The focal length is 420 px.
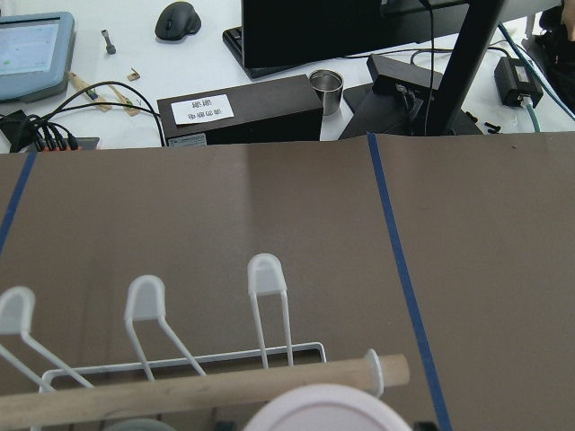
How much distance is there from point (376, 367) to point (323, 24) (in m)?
0.44

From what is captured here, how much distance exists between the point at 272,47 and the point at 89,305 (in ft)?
1.18

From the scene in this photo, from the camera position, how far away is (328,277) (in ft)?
1.32

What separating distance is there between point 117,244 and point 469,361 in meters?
0.35

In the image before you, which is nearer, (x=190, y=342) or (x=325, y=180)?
(x=190, y=342)

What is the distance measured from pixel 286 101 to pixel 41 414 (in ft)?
1.66

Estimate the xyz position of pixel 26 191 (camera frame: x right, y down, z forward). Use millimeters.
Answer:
(-283, -24, 448)

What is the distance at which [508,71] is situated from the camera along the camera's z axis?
70.7 centimetres

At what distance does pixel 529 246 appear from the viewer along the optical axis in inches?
16.94

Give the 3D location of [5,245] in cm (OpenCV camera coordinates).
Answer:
(-28.0, 3.1, 41.0)

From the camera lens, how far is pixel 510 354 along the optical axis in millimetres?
366

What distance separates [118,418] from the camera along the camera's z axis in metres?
0.17

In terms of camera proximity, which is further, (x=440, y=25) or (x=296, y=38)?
(x=440, y=25)

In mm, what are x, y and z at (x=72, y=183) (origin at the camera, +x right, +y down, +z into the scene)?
(-238, -34, 456)

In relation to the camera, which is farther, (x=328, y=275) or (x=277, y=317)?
(x=328, y=275)

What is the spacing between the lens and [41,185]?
1.487 ft

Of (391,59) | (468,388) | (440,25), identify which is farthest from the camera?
(391,59)

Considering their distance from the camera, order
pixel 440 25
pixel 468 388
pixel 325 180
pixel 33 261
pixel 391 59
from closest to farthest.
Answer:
pixel 468 388
pixel 33 261
pixel 325 180
pixel 440 25
pixel 391 59

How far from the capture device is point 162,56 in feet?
2.49

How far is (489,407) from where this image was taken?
0.34m

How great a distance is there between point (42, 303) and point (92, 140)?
307mm

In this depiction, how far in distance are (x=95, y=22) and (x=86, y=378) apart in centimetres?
72.4

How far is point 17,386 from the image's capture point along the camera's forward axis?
1.103 feet
